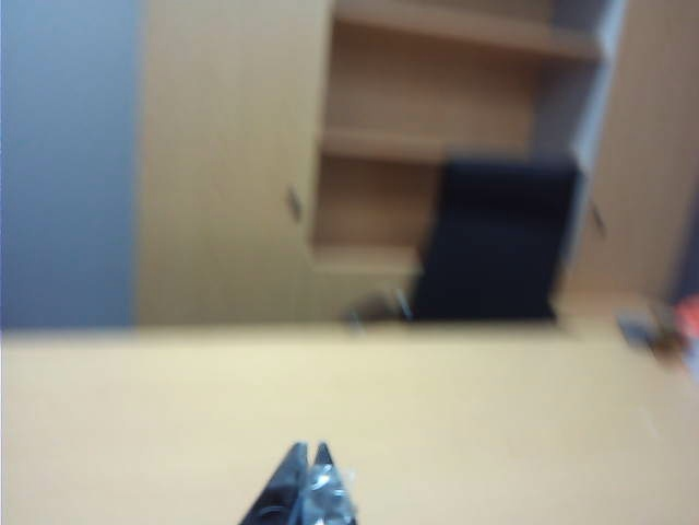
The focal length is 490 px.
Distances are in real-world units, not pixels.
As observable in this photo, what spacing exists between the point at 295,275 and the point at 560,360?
0.981m

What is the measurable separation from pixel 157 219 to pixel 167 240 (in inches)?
2.85

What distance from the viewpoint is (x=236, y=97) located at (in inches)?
60.54

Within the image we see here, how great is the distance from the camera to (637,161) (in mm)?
2066

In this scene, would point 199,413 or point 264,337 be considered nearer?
point 199,413

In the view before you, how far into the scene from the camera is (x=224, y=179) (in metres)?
1.595

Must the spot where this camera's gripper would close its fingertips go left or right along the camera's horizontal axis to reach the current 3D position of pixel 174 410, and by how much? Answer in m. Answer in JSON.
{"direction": "left", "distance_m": 0.248}

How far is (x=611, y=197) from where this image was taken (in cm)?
208.0

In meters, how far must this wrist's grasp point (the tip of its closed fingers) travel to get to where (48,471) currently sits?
0.602

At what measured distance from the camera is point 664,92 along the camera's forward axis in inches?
78.97

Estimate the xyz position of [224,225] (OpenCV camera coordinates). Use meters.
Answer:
(-0.442, -0.125, 1.633)

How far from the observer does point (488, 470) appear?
0.622m

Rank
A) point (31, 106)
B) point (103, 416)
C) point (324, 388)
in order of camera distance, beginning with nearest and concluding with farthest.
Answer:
point (103, 416), point (324, 388), point (31, 106)

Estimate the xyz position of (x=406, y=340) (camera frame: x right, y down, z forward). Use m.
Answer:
(0.098, 0.157, 1.010)

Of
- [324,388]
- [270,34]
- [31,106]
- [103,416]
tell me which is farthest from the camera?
[31,106]

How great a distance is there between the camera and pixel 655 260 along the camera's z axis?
223.6 centimetres

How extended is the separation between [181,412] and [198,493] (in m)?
0.171

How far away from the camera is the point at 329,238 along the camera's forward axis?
205.7cm

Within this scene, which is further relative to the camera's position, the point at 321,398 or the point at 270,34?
the point at 270,34

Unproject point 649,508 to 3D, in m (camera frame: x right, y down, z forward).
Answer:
(0.338, 0.284, 0.577)

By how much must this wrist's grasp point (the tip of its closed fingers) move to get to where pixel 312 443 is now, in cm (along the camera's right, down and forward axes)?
(-5.0, 19.6, 55.2)

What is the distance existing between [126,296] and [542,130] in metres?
1.917

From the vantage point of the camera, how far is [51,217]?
6.273 ft

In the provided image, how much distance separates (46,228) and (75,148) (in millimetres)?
333

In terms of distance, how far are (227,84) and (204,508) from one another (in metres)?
1.305

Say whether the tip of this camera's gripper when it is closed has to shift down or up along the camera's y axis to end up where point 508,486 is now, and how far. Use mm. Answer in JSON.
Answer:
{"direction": "down", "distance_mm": 228}

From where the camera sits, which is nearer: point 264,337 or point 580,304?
point 264,337
